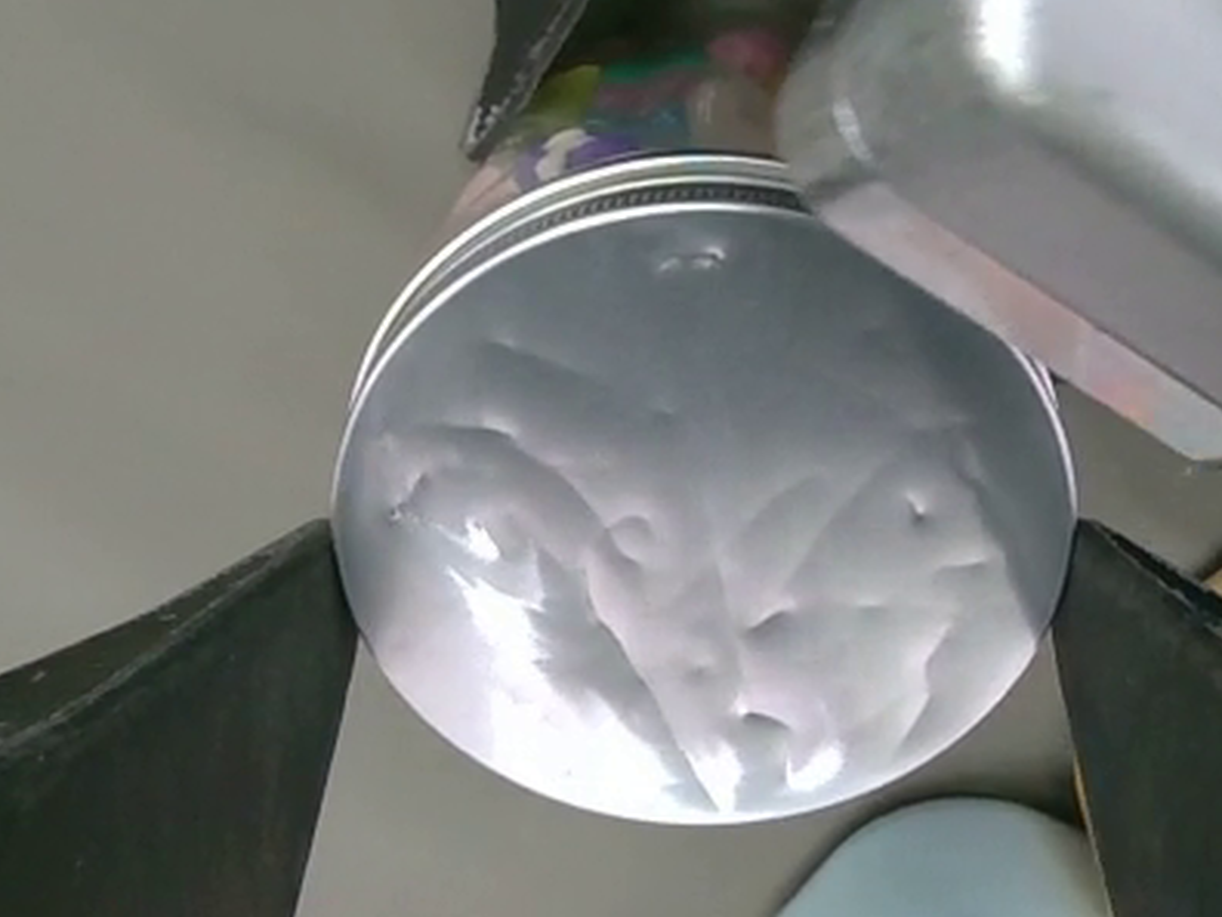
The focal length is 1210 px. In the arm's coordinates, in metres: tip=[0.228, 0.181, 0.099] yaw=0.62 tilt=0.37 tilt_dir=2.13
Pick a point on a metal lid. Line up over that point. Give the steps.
Metal lid: at (705, 504)
Spot straight below the gripper: (704, 553)
Offset right in the picture ~ 0.000 m
Offset up in the picture ~ 0.014 m
Picture right, in the arm's axes = (cos(yaw), sin(yaw)) = (cos(0.62), sin(0.62)) = (0.814, 0.581)
Picture up, in the arm's axes = (-sin(yaw), cos(yaw)) = (-0.581, 0.814)
Move = offset right * picture right + offset up * picture up = 0.000 * (0.814, 0.581) + 0.014 * (-0.581, 0.814) = (-0.008, 0.011) m
Target = tip + move = (0.228, 0.181) + (-0.008, 0.011) = (0.220, 0.192) m
Length of the move = sqrt((-0.008)**2 + 0.011**2) = 0.014 m
Lined up before the move (within 0.02 m)? 0.014 < 0.02, so yes
